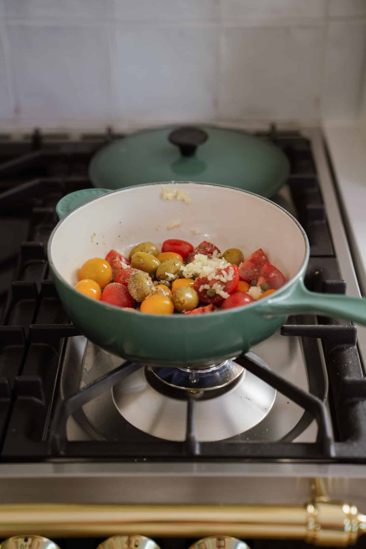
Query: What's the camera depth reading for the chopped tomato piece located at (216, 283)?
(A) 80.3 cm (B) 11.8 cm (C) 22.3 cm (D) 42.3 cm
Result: A
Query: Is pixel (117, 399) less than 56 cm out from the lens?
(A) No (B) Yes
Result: A
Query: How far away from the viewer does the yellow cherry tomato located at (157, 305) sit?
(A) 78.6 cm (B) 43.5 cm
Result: A
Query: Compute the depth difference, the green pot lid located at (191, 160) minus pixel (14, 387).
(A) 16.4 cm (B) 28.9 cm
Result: B
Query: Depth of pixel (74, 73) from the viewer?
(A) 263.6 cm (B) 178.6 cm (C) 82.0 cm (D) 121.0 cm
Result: D
